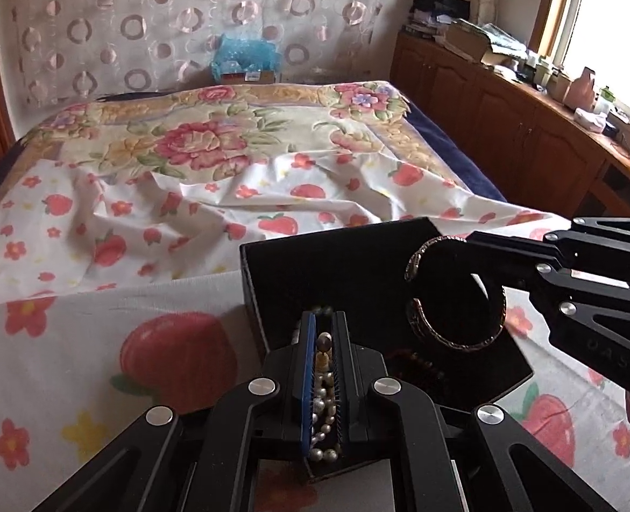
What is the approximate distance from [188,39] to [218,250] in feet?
5.241

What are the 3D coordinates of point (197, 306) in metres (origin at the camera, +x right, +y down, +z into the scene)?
(-0.080, 0.035, 0.214)

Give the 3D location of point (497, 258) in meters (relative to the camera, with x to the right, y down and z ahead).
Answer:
(0.090, 0.002, 0.146)

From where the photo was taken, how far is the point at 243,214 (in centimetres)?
64.7

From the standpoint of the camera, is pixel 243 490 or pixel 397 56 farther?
pixel 397 56

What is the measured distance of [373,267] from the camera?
219 mm

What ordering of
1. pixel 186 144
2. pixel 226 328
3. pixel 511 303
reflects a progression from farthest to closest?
pixel 186 144 > pixel 511 303 > pixel 226 328

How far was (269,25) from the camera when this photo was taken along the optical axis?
60.39 inches

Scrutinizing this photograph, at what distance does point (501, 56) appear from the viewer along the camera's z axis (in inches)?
48.96

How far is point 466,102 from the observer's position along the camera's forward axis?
1.451m

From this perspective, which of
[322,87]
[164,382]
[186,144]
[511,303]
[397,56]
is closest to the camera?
[164,382]

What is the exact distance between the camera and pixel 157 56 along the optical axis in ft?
4.667

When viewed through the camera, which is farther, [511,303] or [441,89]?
[441,89]

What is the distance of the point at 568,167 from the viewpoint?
1002 mm

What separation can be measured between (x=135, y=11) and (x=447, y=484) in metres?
1.980

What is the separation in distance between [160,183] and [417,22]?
74.55 inches

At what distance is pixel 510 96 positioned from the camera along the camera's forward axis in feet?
3.887

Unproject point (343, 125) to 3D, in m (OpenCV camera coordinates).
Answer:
(0.094, -0.434, 1.037)

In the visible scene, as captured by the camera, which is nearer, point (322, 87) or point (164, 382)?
point (164, 382)

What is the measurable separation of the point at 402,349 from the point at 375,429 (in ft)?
0.454

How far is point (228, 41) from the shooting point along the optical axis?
1527 millimetres

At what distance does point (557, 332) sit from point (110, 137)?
1.110m

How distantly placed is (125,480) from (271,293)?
0.501 feet
